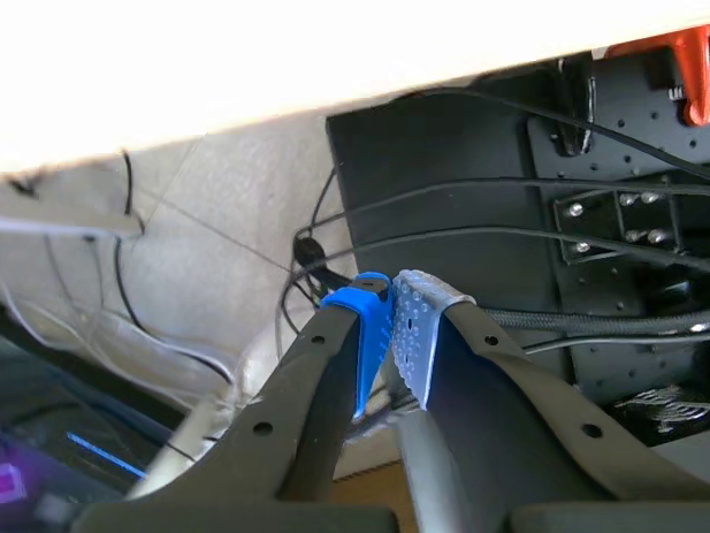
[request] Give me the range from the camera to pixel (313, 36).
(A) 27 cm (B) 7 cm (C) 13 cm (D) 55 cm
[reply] C
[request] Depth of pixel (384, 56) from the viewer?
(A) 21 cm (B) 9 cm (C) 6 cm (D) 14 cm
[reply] D
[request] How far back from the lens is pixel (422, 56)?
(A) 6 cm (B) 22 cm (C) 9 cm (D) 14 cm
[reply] D
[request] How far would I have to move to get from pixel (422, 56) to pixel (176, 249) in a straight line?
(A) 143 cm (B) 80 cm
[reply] B
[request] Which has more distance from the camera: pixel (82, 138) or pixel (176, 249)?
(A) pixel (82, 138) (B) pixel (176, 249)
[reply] B
